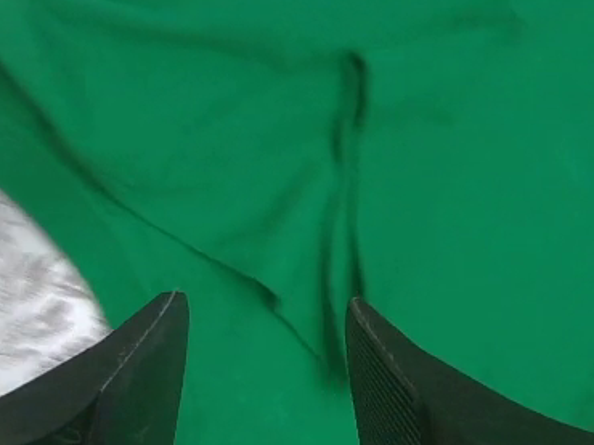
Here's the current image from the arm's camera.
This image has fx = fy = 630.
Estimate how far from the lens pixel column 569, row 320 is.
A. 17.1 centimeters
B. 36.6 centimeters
B
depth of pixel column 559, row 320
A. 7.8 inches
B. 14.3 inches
B
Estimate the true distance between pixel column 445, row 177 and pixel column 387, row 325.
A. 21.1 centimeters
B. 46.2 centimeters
A
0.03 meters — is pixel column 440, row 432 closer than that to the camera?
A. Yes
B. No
B
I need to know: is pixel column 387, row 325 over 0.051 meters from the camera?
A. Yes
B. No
A
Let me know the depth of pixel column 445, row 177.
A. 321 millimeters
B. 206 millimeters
A
